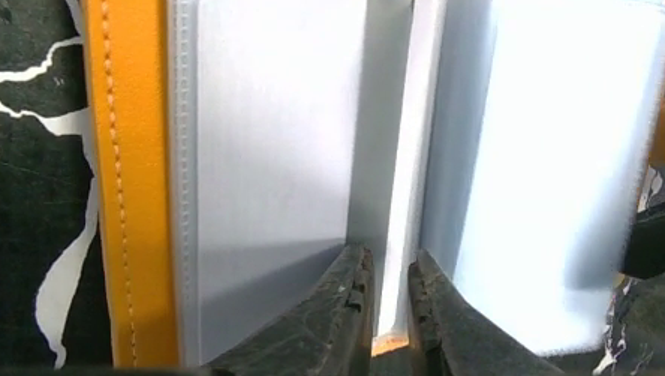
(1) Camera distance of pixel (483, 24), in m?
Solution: Roughly 0.135 m from the viewpoint.
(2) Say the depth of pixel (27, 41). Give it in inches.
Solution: The camera is 4.1 in from pixel (27, 41).
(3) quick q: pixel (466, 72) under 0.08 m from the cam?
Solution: nope
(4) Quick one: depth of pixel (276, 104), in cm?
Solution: It's about 12.1 cm away.
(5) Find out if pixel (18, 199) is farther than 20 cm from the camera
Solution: nope
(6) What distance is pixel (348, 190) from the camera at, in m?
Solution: About 0.138 m.
